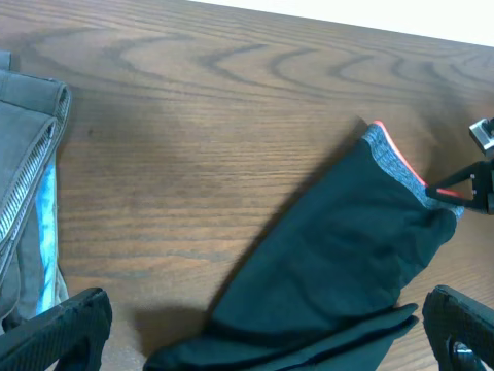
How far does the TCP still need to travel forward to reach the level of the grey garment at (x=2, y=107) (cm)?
17.7cm
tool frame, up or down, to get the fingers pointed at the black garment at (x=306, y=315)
Down
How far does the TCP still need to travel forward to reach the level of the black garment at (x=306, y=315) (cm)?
18.7cm
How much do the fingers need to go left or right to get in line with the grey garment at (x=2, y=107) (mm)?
199mm left
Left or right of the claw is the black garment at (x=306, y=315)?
Right
